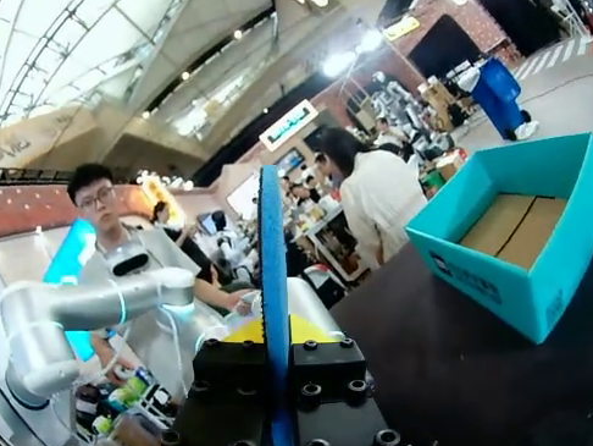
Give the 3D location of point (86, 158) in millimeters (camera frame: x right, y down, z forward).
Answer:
(-4269, -1329, 3825)

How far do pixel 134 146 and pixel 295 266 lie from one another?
18.314 ft

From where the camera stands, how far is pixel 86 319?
34.8 centimetres

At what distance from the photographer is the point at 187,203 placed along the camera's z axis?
5.991 metres

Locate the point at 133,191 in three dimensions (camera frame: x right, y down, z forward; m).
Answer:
(-3.243, -0.636, 4.377)

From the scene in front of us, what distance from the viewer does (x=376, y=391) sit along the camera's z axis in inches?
14.66

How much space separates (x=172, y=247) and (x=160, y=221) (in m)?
1.917

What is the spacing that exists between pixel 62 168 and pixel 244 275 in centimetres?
425.1

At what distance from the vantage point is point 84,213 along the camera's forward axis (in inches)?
27.01

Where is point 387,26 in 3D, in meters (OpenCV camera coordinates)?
(2.210, -4.554, 4.432)

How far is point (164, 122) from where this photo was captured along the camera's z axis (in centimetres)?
543.9

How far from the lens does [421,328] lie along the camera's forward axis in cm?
43.3

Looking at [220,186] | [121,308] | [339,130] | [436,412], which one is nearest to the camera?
[436,412]

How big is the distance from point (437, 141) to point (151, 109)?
5.906 m

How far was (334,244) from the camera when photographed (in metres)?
2.915

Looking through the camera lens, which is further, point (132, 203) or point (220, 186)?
point (220, 186)

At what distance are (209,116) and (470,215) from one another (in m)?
6.841

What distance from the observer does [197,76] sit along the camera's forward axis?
5040 millimetres

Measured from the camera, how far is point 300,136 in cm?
660.9

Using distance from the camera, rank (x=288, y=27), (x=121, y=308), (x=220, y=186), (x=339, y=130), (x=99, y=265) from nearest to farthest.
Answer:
(x=121, y=308), (x=99, y=265), (x=339, y=130), (x=288, y=27), (x=220, y=186)

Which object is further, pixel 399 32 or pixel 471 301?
pixel 399 32

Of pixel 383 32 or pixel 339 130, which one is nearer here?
pixel 339 130

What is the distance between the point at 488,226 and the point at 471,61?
6.227 m
